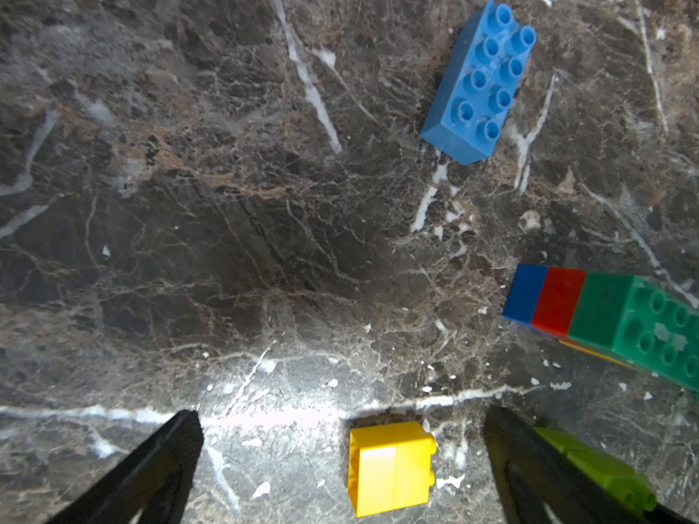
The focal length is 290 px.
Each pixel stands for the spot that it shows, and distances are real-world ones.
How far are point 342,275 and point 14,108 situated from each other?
14.3 centimetres

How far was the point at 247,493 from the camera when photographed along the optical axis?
14.0cm

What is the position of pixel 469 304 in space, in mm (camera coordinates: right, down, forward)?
(69, 22, 172)

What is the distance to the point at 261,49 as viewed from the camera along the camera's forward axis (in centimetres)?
12.9

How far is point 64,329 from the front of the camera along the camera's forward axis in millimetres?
113

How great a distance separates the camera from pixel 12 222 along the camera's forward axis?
0.11 metres

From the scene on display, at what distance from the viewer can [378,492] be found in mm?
144

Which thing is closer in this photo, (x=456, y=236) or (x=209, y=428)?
(x=209, y=428)

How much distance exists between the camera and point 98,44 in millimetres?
110

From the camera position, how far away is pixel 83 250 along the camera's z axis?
0.373 feet

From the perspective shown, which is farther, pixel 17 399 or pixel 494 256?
pixel 494 256

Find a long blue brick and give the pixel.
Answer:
[477, 82]

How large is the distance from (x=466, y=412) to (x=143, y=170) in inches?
7.97

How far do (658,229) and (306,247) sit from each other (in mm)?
253

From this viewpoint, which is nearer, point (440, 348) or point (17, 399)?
point (17, 399)

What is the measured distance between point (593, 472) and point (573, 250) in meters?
0.12

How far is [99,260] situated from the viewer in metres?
0.12

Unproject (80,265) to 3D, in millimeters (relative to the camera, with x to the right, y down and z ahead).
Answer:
(-108, 1, 114)
